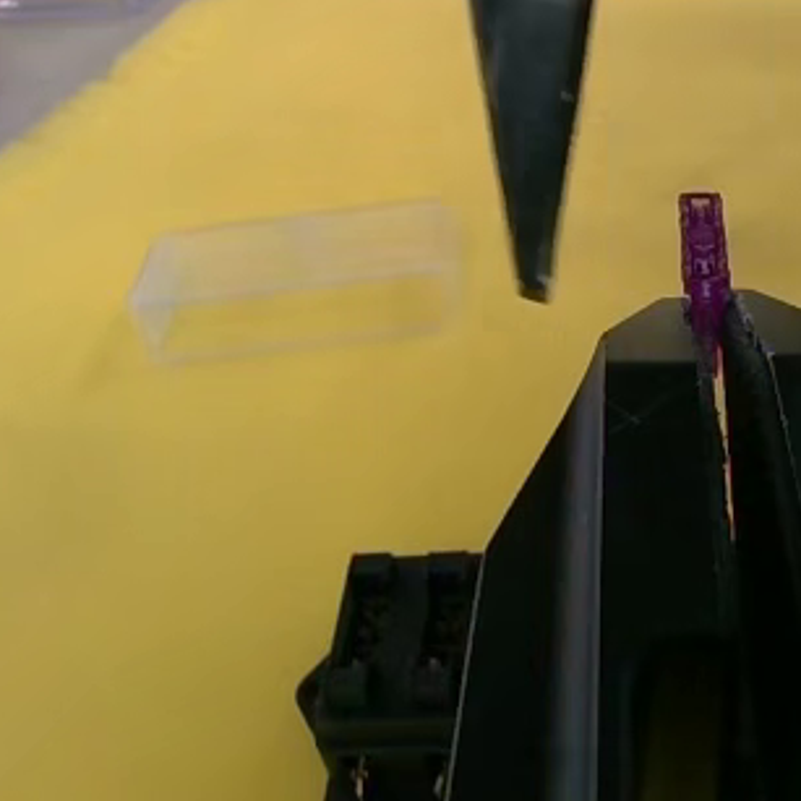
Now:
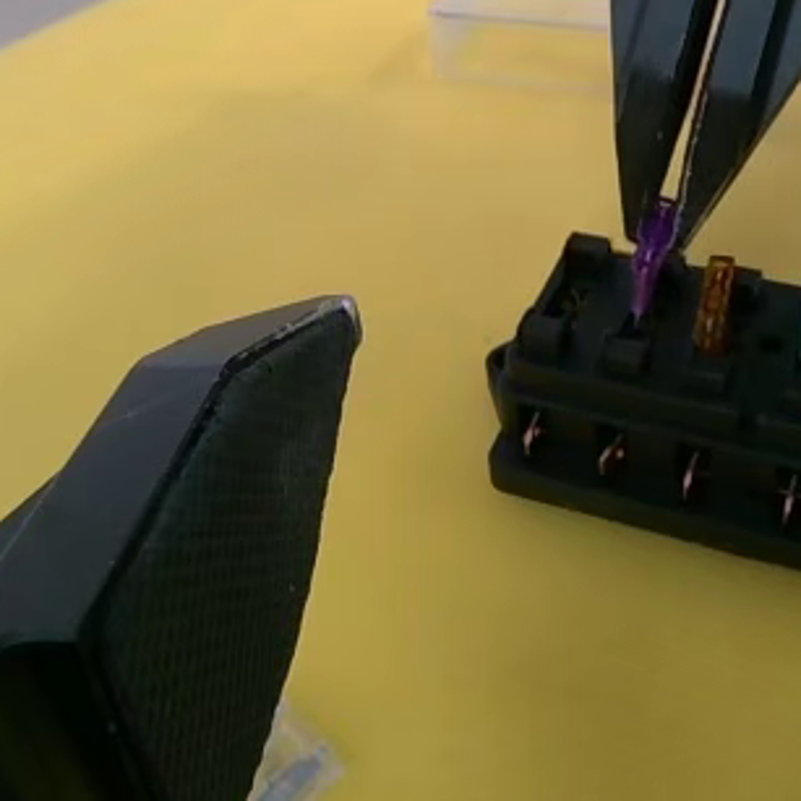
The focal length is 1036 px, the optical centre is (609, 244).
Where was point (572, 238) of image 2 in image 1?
[353, 561]
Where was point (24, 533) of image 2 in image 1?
on the gripper
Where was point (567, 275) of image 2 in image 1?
[357, 603]
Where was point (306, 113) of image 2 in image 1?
[19, 438]
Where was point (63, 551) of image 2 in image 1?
on the gripper
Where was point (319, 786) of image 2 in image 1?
out of view
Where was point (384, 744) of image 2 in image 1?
out of view
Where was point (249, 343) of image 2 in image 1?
on the gripper
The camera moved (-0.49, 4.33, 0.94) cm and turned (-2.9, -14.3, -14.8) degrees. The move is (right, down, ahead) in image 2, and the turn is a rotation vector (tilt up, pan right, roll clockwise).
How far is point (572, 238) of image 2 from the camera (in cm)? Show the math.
Match in image 1: (353, 561)
Lens distortion: small
Corrected for the turn = (353, 561) rotated by (2.9, 14.3, 14.8) degrees = (554, 455)
Shift in y = 455 − 238 = 217 px
Pixels from centre = 455 − 244 = 211 px
Depth = (focal length × move down − pixels from centre × move ahead) ÷ shift = (1036 × 4.33 − 211 × 0.94) ÷ 217 = (4485.88 − 198.34) ÷ 217 = 4287.54 ÷ 217 = 19.8 cm
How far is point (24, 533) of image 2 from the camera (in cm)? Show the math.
Match in image 1: it moves with the camera, so can't triangulate
Depth by eye ≈ 6.2 cm
